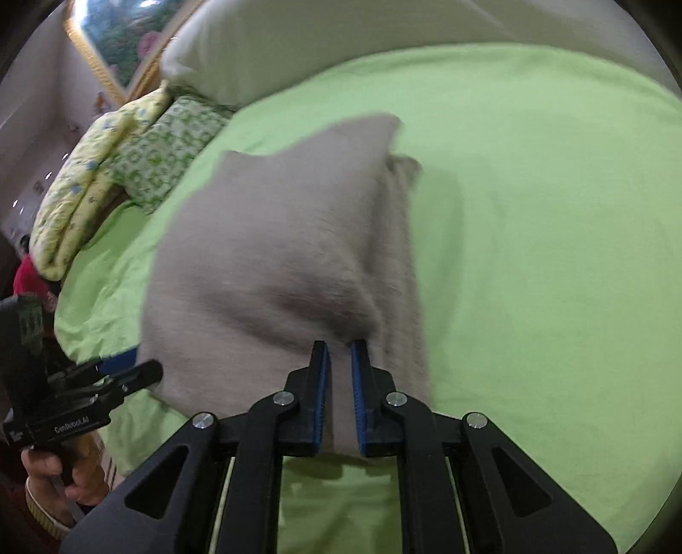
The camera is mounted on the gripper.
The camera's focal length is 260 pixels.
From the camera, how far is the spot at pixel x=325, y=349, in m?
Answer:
0.111
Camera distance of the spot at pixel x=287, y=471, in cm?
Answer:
11.6
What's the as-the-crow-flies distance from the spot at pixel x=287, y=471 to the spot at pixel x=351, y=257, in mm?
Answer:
121
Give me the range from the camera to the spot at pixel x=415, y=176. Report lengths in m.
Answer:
0.195
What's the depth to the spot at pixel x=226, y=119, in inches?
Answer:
20.7
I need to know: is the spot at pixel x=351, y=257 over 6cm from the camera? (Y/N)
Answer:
Y.
